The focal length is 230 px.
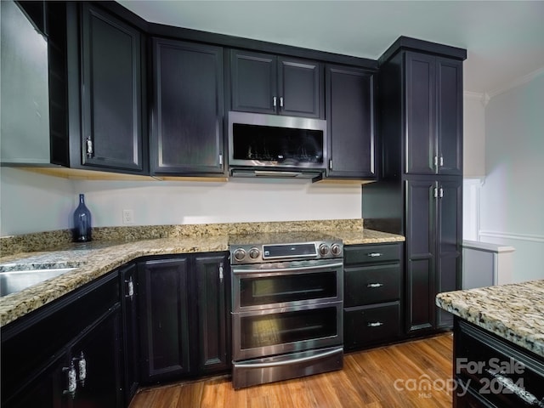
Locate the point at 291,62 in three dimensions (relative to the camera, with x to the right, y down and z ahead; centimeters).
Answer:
(17, -119, 191)

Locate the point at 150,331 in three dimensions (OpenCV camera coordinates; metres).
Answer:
(-0.79, 0.82, 1.46)

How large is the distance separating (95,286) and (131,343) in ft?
1.88

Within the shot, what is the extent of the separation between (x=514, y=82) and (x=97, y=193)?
448cm

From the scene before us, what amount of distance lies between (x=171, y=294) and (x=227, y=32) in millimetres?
1956

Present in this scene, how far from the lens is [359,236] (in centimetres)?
191

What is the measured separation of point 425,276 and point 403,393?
895 mm

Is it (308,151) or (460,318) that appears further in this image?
(308,151)

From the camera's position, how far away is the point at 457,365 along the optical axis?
0.70 metres

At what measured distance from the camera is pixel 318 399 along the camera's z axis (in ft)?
4.65

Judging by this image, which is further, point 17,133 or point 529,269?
point 529,269

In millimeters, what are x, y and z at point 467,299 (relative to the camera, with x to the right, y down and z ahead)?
(597, 293, 695)

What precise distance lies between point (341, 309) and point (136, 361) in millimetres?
1406

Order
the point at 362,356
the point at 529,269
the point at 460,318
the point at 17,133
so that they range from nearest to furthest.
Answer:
the point at 460,318, the point at 17,133, the point at 362,356, the point at 529,269

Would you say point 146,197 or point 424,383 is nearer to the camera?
point 424,383

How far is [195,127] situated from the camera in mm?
1750

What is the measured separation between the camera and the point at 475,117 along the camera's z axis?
2.94 metres

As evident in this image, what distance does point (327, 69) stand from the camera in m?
2.00

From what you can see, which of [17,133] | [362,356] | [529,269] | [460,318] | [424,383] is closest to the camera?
[460,318]

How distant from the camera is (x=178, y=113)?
5.64ft

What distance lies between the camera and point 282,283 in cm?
161

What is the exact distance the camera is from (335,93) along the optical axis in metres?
2.02

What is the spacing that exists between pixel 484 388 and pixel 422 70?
219 cm
